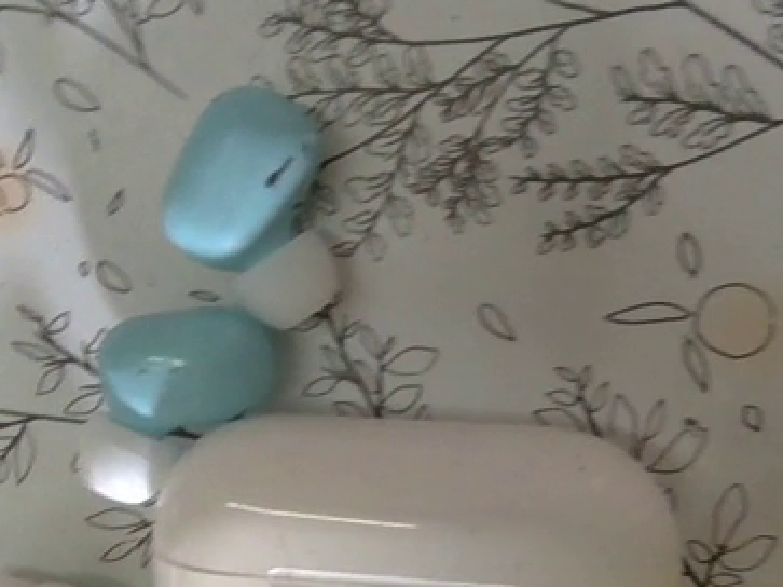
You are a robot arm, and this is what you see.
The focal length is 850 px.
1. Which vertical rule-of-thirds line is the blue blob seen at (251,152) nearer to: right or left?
left
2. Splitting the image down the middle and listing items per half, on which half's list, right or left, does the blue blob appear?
left
